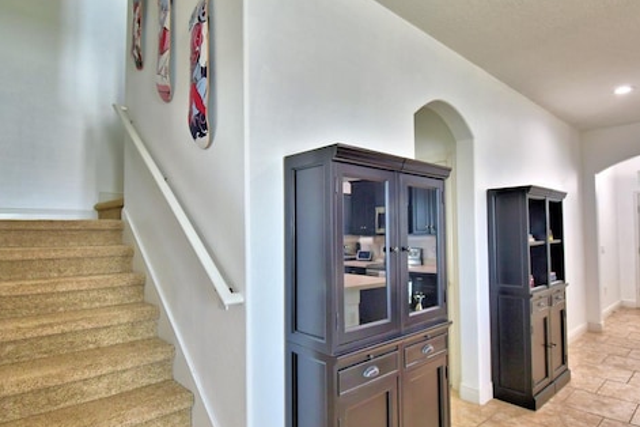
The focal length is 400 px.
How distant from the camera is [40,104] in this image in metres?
3.86

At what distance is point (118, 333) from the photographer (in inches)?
98.0

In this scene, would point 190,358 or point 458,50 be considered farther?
point 458,50

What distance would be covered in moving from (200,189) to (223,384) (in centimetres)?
102

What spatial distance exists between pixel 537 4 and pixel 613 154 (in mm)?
3914

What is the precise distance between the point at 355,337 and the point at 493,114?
9.37 ft

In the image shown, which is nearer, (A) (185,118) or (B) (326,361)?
(B) (326,361)

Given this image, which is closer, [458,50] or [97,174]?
[458,50]

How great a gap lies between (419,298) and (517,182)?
8.05 feet

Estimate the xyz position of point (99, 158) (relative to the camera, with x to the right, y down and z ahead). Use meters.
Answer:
(-2.28, -0.57, 4.18)

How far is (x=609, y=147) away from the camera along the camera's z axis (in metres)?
5.45

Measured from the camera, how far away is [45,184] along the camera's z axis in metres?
3.87

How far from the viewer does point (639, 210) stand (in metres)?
6.91

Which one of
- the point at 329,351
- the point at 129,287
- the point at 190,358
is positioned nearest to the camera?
the point at 329,351

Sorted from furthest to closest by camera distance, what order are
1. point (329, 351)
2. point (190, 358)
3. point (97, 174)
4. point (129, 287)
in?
point (97, 174)
point (129, 287)
point (190, 358)
point (329, 351)

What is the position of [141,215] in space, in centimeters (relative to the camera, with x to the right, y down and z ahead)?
(-131, 2, 297)

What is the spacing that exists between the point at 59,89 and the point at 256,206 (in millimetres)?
3275

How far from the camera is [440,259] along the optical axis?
7.72ft

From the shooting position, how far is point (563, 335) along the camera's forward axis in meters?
3.82

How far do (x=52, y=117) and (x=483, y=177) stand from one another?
4.09m

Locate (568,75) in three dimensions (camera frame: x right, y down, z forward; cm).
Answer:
(231, -128, 370)

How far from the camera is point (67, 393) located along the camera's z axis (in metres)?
2.06

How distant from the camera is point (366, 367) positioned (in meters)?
1.83
